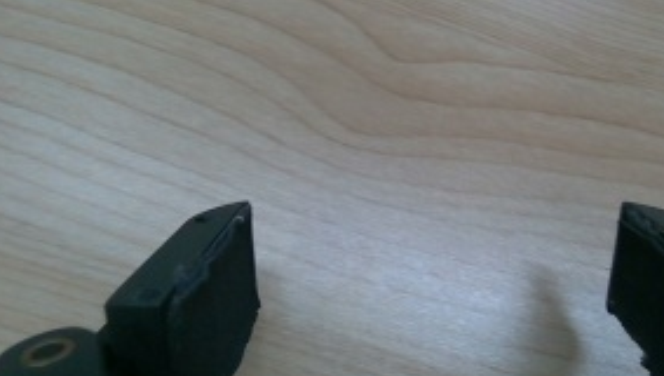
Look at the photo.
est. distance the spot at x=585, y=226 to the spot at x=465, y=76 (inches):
2.0
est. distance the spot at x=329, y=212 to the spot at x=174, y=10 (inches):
2.9
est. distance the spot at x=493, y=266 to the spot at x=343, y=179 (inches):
1.6
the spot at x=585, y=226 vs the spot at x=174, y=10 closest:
spot at x=585, y=226
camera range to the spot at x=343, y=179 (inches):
4.9
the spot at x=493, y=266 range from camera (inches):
4.5
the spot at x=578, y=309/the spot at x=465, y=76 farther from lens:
spot at x=465, y=76
